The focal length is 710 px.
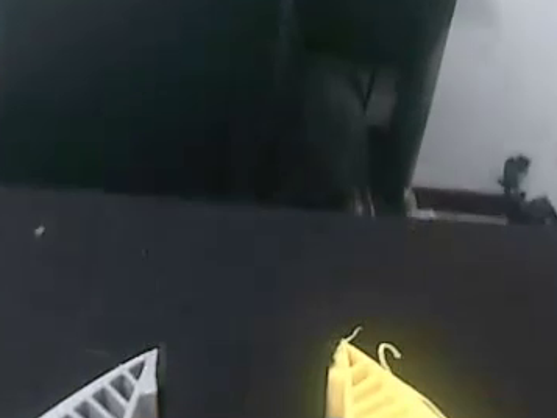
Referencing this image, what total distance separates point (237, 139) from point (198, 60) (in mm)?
103

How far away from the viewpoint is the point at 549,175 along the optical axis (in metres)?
1.616

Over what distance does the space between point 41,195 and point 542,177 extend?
55.04 inches

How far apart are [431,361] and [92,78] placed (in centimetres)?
42.2

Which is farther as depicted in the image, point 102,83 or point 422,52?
point 422,52

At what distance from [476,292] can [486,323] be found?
0.030m

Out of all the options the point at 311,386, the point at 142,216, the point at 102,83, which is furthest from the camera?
the point at 102,83

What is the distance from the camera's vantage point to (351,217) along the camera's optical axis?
515mm

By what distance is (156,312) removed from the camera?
402 millimetres

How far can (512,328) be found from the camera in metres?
0.430

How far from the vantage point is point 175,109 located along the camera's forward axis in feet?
2.244

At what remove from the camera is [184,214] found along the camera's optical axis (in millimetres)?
493

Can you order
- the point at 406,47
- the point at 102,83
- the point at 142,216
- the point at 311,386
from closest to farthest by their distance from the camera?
1. the point at 311,386
2. the point at 142,216
3. the point at 102,83
4. the point at 406,47

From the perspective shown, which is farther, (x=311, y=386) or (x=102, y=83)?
(x=102, y=83)

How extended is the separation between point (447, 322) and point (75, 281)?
0.224 m

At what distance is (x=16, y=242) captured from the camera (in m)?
0.444

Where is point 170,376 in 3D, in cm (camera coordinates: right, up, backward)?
(-5.6, -8.7, -36.1)

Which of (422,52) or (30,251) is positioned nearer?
(30,251)

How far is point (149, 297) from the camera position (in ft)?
1.354

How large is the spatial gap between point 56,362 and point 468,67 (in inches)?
58.64

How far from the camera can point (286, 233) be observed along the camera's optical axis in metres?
0.488

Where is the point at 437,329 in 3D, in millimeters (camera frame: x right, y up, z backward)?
(93, -71, -420)

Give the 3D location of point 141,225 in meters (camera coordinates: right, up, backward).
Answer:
(-0.093, -0.011, -0.475)
